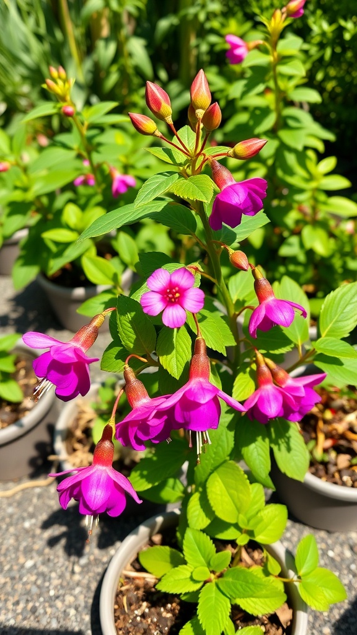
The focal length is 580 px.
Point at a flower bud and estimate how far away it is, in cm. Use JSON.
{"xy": [200, 94], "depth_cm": 38.7}
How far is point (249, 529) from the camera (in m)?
0.52
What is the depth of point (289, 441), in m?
0.52
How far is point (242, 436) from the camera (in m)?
0.51
